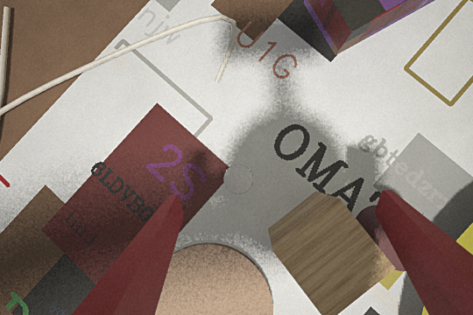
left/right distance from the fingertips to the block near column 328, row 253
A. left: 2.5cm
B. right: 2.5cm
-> B
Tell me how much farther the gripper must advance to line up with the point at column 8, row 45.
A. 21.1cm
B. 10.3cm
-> B
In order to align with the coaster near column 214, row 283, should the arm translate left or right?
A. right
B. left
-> B
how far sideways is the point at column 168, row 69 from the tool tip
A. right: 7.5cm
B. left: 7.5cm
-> B
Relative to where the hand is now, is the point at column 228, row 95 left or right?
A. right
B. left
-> B
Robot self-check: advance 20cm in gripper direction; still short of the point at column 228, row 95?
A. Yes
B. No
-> B
